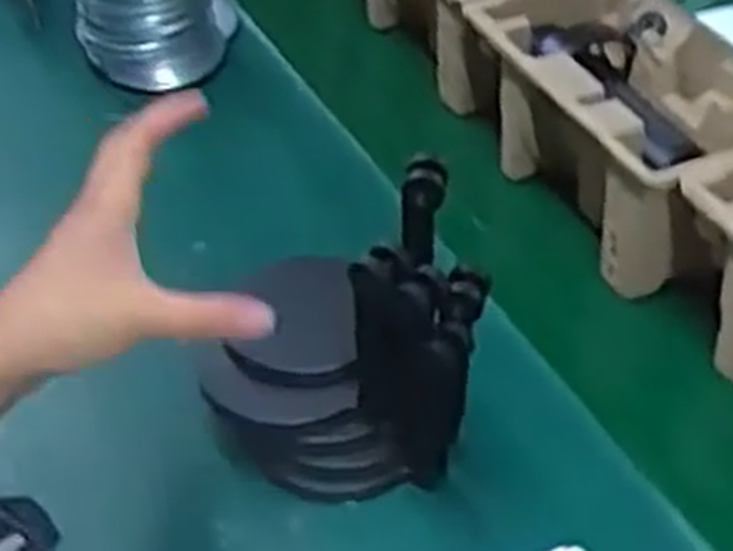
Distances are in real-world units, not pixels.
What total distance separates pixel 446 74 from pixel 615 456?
375mm

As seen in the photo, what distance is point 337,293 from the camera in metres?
0.70

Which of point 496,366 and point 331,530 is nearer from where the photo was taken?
point 331,530

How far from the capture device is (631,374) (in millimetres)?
782

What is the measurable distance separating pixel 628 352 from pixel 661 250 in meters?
0.08

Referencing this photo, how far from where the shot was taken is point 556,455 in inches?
25.77

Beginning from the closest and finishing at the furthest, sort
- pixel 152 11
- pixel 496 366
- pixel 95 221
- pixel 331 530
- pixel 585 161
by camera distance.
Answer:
pixel 95 221, pixel 331 530, pixel 496 366, pixel 585 161, pixel 152 11

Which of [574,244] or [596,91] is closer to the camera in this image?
[596,91]

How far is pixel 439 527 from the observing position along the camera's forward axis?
0.63 metres

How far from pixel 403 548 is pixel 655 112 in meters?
0.33

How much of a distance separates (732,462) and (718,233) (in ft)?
0.46

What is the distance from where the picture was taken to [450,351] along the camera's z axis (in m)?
0.58

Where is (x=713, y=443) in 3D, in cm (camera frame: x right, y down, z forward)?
(20.9, 10.1, 72.4)

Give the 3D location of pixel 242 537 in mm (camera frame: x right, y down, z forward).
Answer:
(-63, 133, 624)

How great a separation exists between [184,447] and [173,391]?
0.03 m

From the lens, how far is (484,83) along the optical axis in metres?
0.89

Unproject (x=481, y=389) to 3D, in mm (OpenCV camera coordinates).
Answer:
(65, 64, 684)

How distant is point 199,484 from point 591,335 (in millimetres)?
296

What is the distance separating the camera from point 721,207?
2.171 feet

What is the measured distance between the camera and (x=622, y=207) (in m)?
0.74

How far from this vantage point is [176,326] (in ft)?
1.71

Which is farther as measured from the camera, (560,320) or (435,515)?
(560,320)

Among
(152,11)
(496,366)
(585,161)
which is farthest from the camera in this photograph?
(152,11)
